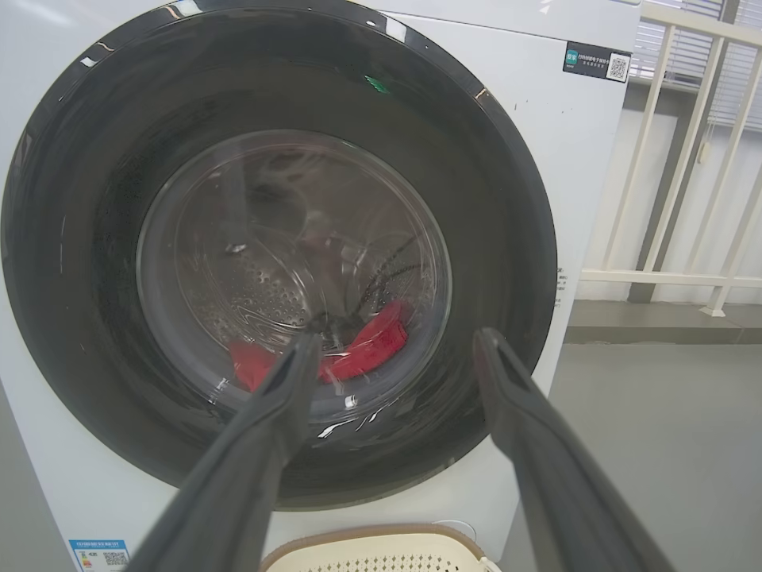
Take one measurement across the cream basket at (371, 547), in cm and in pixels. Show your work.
True span: about 24.3 cm
Edges: (277, 547), (479, 547)
Span in the image = 479 - 277 = 202 px
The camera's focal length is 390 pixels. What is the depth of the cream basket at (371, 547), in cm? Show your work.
Depth = focal length * true span / span in the image = 390 * 24.3 / 202 = 46.9 cm
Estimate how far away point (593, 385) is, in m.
1.063
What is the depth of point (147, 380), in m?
0.362
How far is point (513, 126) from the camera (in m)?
0.298
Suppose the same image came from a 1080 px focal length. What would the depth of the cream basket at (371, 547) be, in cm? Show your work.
Depth = focal length * true span / span in the image = 1080 * 24.3 / 202 = 129.9 cm
